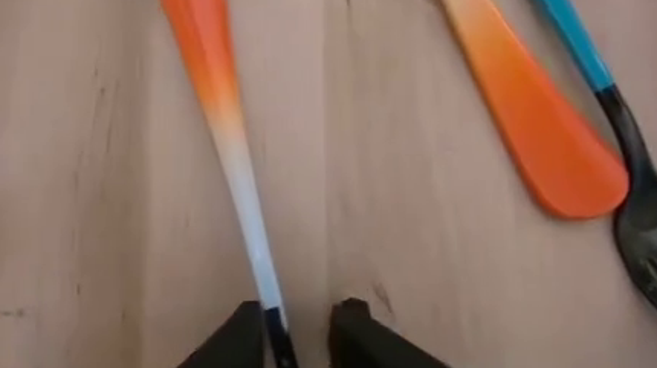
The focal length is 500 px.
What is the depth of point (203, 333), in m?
0.107
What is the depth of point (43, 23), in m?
0.111
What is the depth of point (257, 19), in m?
0.113
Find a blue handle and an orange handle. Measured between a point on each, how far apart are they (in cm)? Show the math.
Blue handle: pixel (555, 5), depth ≈ 11.2 cm
Orange handle: pixel (575, 177), depth ≈ 10.9 cm
Difference in the image plane ≈ 4.0 cm
Depth difference = 11.2 - 10.9 = 0.3 cm
Total distance = sqrt(difference in the image plane^2 + depth difference^2) = sqrt(4.0^2 + 0.3^2) = 4.0 cm
